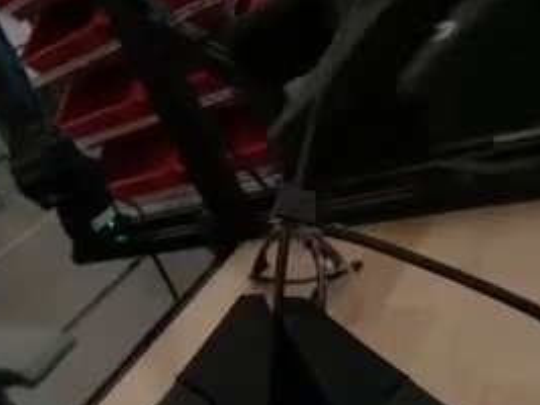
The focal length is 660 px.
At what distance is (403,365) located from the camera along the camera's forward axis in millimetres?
393

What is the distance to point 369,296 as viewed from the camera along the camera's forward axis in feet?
1.555

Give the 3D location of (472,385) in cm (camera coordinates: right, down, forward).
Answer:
(10.5, 9.7, 35.8)

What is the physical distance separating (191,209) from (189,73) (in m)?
0.182

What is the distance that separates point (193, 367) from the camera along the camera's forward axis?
7.6 centimetres

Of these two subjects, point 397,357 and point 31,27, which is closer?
point 397,357

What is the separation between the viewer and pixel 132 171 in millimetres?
2527

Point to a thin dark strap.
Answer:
(292, 264)

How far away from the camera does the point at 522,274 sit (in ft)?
1.386

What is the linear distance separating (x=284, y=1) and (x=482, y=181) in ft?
1.084

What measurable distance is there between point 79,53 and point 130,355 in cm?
205.1

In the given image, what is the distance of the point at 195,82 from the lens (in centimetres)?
60.4

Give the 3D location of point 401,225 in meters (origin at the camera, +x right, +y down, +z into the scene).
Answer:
(0.104, 0.019, 0.543)

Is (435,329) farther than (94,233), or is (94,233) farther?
(94,233)

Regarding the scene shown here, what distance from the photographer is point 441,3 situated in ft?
0.563

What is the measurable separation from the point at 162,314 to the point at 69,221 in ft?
0.826

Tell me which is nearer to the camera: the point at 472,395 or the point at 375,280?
the point at 472,395

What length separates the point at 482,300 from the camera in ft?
1.368
